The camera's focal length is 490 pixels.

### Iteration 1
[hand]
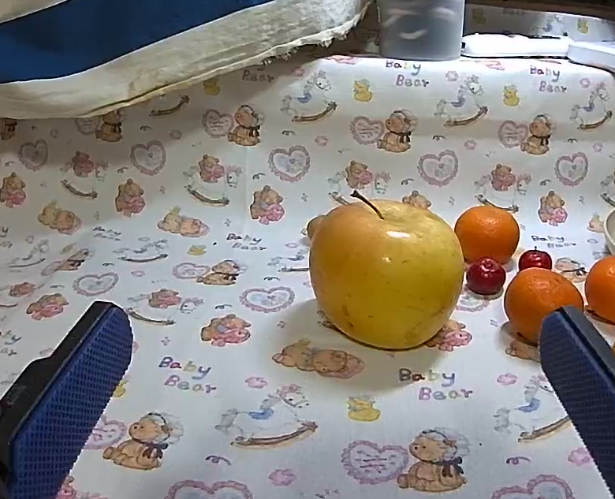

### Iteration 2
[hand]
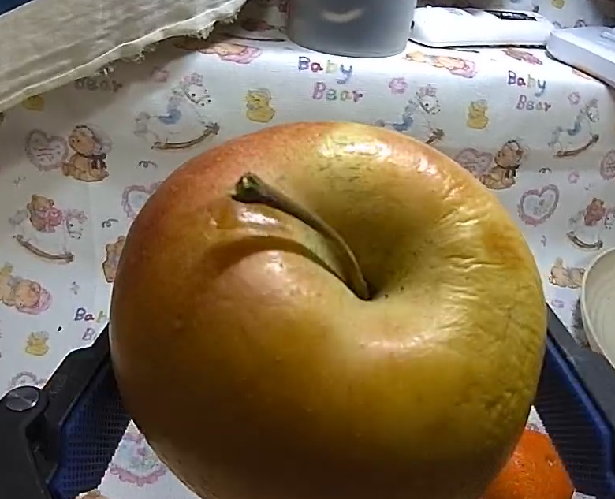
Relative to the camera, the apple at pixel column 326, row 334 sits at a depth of 66 millimeters.
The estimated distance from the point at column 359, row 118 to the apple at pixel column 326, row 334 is 214 millimeters.
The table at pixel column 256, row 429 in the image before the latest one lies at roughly 219 millimeters from the camera.
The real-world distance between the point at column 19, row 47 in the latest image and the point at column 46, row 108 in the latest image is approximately 58 millimeters.
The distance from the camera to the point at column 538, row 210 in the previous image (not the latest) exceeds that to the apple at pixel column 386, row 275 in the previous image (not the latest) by 166 millimeters.
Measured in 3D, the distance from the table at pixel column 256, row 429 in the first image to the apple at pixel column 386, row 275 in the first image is 100 millimeters.
